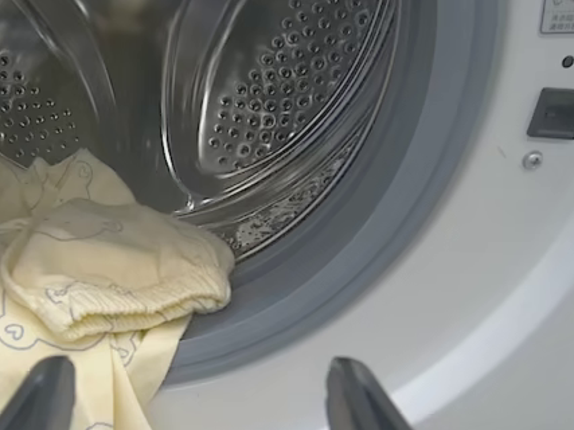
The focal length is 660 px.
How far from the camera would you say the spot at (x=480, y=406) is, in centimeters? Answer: 36.2
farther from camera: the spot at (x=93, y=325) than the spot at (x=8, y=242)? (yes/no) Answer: No.
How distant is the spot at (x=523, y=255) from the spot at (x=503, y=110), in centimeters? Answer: 7.7
